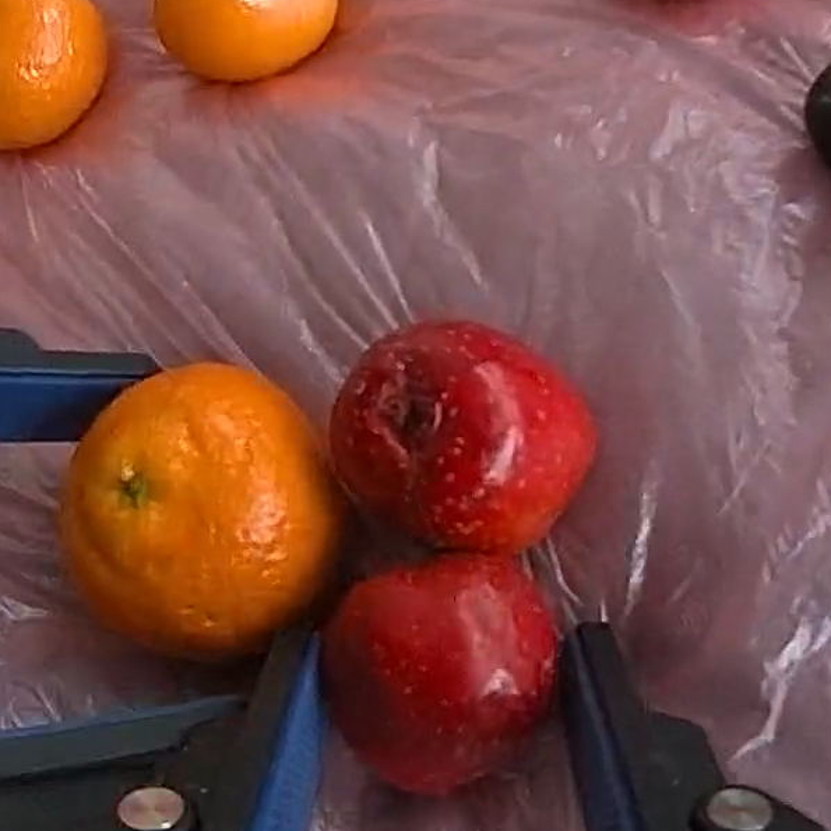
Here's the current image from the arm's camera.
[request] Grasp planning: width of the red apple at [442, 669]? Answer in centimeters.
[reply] About 3.0 centimeters
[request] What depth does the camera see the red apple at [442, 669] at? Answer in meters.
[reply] About 0.102 meters
